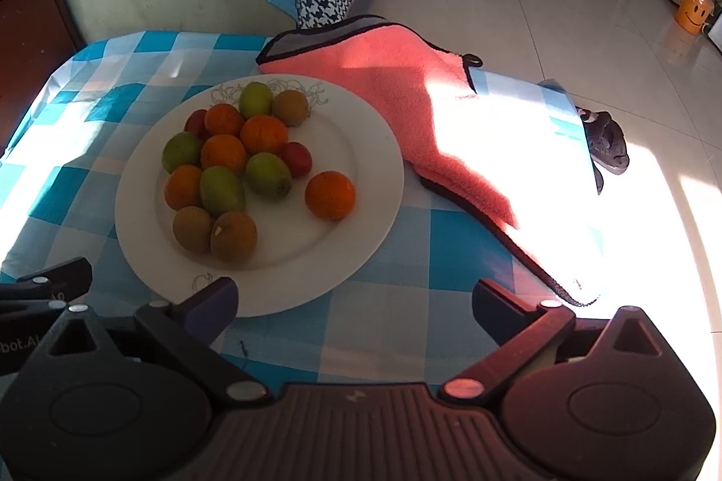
<question>The white plate at (303, 256) is how far from the dark slipper at (603, 133)? Measure in cm.</question>
<answer>Approximately 72.9 cm.</answer>
<question>check: width of the orange at (330, 196) < 7.3 cm? True or false?</question>
<answer>true</answer>
<question>Please tell me the depth of the orange at (330, 196) as seen from the camera. Measure in cm.</question>
<answer>Estimated at 21.7 cm.</answer>
<question>Tell me: the white plate at (303, 256) or the pink towel at (415, 84), which is nearer the camera?</question>
<answer>The white plate is closer.</answer>
<question>What is the distance between the camera and the dark slipper at (603, 133)? Measure in cm.</question>
<answer>Roughly 65.0 cm from the viewpoint.</answer>
